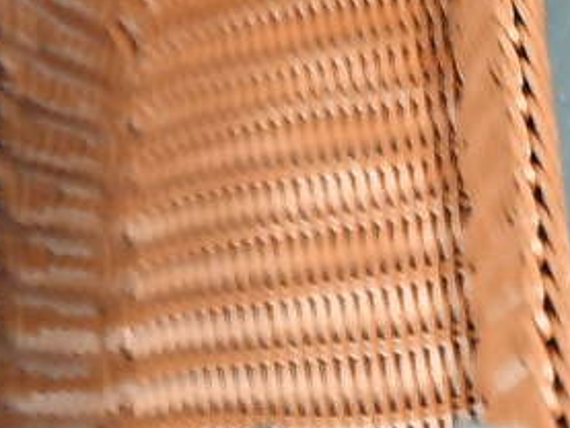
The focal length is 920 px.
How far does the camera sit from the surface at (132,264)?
Approximately 13.7 in.
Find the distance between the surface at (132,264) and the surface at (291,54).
Approximately 3.8 in.
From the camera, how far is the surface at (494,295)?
Approximately 10.9 in.
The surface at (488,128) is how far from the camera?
Approximately 10.9 in.
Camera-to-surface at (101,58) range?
Approximately 14.1 in.
